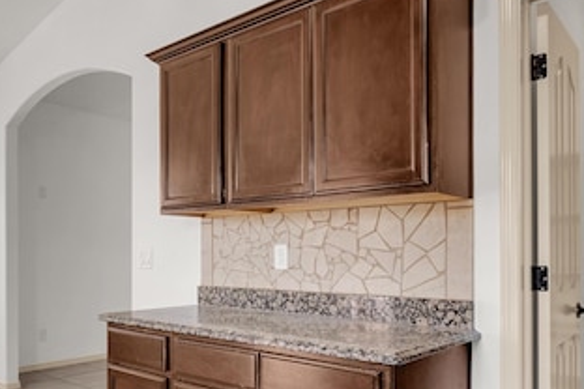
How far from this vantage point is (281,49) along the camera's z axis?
2.42m

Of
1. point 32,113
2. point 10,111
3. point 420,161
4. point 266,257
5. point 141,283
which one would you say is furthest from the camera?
point 32,113

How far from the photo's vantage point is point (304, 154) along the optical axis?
2306mm

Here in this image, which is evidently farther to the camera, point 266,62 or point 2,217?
point 2,217

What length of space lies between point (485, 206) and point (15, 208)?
170 inches

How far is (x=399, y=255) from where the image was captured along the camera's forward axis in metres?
2.37

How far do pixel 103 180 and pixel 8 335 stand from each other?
219 cm

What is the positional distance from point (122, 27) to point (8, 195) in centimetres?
218

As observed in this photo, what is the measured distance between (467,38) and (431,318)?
1.09 meters

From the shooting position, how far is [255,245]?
2.86 m

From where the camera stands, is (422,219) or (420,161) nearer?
(420,161)

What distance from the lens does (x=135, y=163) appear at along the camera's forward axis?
3.40 m

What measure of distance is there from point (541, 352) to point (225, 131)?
1609mm

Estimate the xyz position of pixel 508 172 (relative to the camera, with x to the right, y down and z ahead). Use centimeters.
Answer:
(77, -7, 213)

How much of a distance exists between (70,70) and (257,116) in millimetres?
2307

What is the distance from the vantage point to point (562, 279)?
240cm

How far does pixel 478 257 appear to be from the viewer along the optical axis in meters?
2.19

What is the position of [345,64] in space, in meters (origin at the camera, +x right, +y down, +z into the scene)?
(0.19, -0.49, 2.20)

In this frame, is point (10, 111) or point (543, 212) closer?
point (543, 212)

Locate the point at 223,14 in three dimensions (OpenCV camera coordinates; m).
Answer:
(-0.39, -0.97, 3.09)

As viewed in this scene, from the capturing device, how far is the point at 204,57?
2.70 m

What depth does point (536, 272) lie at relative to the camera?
219 centimetres

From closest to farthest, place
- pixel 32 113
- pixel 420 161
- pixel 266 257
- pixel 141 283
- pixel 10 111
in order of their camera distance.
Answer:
pixel 420 161 → pixel 266 257 → pixel 141 283 → pixel 10 111 → pixel 32 113
